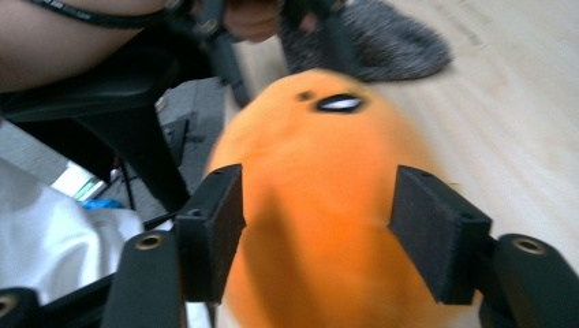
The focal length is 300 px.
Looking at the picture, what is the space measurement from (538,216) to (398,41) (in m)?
0.179

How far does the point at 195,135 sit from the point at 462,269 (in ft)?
4.662

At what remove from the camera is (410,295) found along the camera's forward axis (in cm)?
10.5

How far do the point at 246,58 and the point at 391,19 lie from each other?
0.183 m

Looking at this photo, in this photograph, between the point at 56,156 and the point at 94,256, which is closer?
the point at 94,256

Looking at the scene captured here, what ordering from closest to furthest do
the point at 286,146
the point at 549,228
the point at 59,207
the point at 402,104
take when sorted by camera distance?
the point at 286,146 → the point at 549,228 → the point at 402,104 → the point at 59,207

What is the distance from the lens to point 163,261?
61mm

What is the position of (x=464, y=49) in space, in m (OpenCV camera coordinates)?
(0.170, -0.110, 0.285)

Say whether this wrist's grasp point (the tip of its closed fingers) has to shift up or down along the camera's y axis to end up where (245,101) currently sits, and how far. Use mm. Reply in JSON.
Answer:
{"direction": "up", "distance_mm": 41}

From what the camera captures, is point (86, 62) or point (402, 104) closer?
point (402, 104)

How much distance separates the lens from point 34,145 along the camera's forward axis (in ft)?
5.762

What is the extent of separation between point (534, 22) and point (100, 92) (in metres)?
0.441

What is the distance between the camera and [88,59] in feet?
1.047

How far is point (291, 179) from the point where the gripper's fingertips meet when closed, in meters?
0.021

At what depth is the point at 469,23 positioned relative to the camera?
30.6 centimetres

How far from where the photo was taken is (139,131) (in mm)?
395

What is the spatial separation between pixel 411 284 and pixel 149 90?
307 mm

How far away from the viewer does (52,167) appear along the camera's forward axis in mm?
1569

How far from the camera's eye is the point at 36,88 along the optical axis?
0.339 m

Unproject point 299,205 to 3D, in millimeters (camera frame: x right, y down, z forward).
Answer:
(4, 17, 124)

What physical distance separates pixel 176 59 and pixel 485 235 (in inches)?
14.21

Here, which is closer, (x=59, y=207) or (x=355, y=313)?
(x=355, y=313)

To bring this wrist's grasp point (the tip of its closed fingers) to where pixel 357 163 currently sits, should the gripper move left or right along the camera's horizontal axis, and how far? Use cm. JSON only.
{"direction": "right", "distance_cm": 2.2}

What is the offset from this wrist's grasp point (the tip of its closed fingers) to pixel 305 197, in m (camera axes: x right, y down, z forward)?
(-0.002, 0.007, 0.012)

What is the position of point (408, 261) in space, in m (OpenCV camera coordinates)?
(0.044, 0.036, 0.110)

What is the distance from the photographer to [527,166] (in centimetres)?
19.9

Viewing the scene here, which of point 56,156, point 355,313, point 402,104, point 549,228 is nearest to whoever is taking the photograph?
point 355,313
